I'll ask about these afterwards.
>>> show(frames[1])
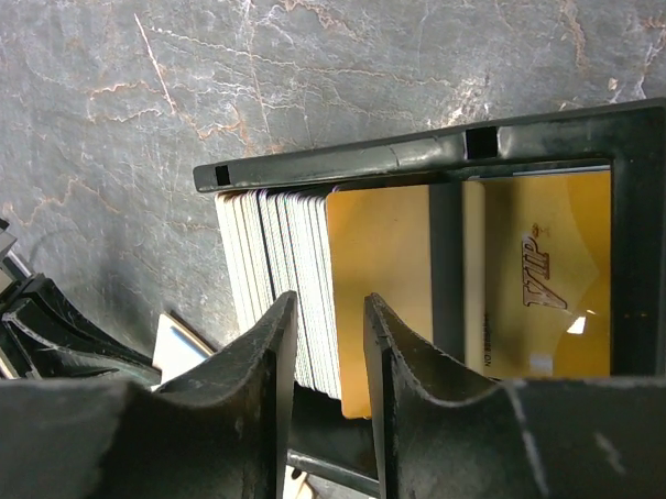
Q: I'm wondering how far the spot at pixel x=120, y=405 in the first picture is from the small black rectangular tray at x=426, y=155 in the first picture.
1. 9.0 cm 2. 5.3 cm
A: 1.
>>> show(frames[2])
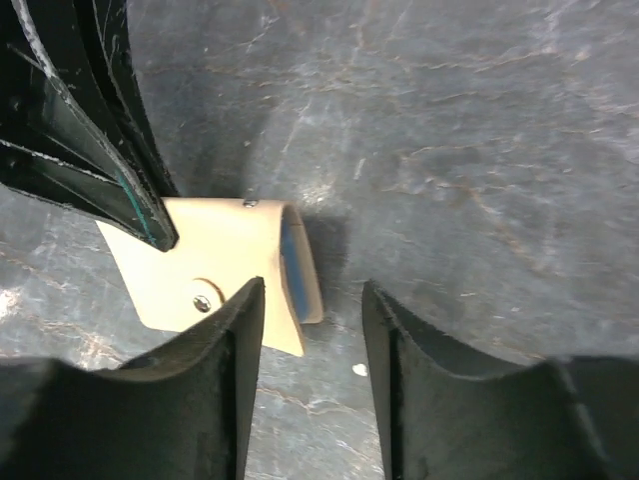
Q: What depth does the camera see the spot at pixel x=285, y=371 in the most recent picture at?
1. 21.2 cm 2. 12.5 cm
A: 1.
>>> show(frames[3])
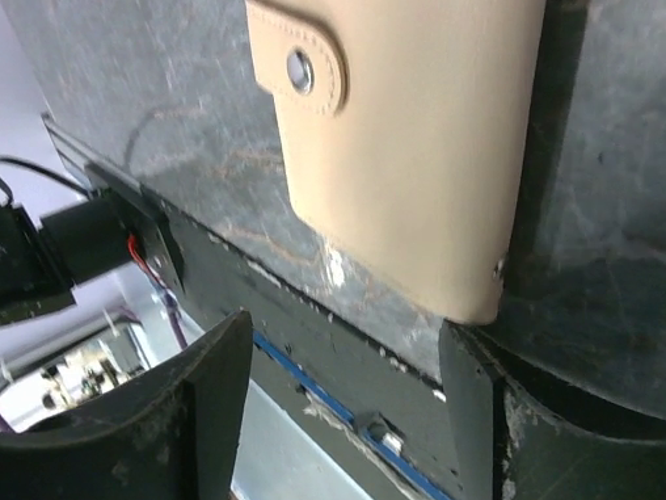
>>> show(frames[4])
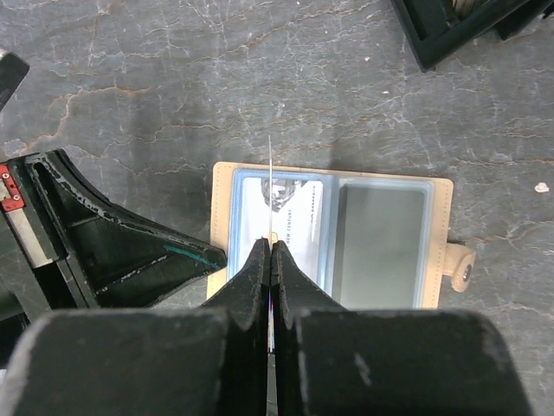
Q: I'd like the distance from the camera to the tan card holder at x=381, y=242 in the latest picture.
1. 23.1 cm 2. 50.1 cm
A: 1.
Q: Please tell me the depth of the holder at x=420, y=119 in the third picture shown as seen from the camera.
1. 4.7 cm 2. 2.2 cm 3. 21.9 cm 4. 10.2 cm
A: 4.
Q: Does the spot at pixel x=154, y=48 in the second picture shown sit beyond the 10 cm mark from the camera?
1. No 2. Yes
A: 2.
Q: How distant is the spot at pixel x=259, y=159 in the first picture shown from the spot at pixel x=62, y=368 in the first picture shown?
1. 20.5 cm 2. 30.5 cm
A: 2.
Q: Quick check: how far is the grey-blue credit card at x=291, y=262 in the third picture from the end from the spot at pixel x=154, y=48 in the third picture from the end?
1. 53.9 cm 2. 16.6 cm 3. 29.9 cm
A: 2.
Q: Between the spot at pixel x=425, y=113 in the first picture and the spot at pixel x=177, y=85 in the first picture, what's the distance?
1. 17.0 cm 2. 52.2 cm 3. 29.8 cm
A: 1.
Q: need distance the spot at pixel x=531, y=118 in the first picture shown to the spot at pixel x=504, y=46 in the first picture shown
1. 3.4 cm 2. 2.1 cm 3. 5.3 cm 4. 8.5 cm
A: 4.
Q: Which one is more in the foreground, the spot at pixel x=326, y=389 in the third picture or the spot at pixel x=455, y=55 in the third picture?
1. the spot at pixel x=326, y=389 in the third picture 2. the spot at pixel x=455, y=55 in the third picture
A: 2.
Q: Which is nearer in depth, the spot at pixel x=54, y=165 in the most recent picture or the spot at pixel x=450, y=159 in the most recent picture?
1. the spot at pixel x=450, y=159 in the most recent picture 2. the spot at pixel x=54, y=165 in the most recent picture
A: 2.
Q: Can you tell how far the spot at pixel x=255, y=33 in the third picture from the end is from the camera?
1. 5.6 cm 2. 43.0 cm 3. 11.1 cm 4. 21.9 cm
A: 4.
